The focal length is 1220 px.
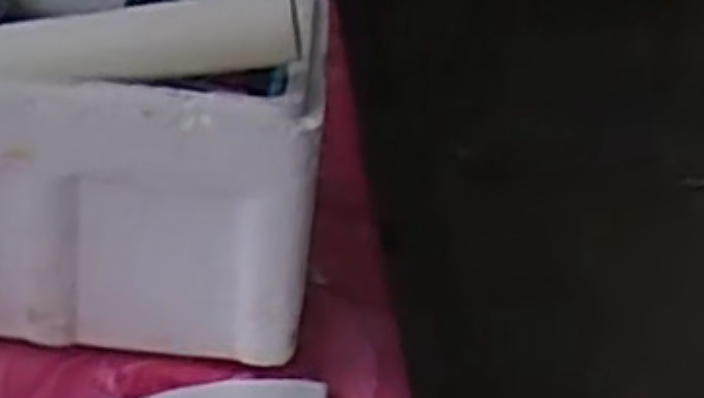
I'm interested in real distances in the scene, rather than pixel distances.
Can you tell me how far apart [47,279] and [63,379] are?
5.4 centimetres

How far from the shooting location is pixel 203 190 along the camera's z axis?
62.0cm

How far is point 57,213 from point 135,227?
0.04 m

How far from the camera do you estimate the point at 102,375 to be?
0.65 m

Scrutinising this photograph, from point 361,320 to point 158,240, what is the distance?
6.39 inches

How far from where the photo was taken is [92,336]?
66.8 centimetres

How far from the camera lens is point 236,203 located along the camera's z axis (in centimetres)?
62.5

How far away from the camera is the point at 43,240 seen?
63.3cm

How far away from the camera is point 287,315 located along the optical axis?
2.181ft

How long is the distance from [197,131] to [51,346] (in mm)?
158

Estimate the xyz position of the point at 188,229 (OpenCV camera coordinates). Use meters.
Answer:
(-0.085, 0.016, 0.634)

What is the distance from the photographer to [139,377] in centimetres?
65.6

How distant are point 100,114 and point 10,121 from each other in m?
0.04

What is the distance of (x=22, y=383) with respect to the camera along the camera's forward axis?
2.115 feet

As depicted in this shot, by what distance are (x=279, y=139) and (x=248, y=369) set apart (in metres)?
0.14

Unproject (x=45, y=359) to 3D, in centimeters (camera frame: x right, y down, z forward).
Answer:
(-16.9, 8.9, 66.5)

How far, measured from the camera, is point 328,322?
72.8cm

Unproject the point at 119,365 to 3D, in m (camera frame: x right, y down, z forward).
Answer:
(-0.128, 0.092, 0.664)
